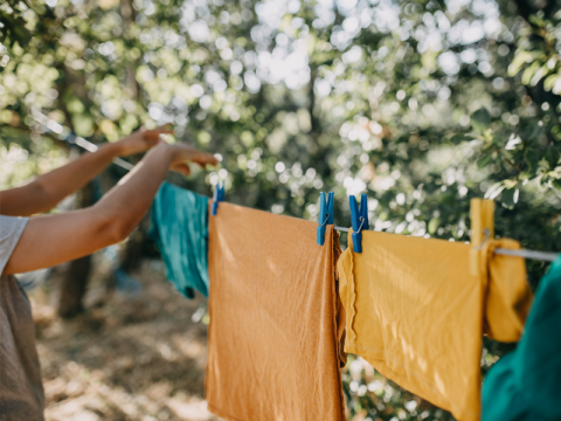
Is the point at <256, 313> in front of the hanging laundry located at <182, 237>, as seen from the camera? Yes.
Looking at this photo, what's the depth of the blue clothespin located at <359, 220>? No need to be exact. About 21 in.
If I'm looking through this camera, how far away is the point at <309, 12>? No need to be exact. About 44 in.
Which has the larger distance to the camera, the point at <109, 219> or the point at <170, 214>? The point at <170, 214>.
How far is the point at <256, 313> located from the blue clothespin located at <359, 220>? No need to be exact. About 11 in.
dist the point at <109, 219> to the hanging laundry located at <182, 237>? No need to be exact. About 11 in.
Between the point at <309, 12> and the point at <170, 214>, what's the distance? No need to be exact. About 28 in.
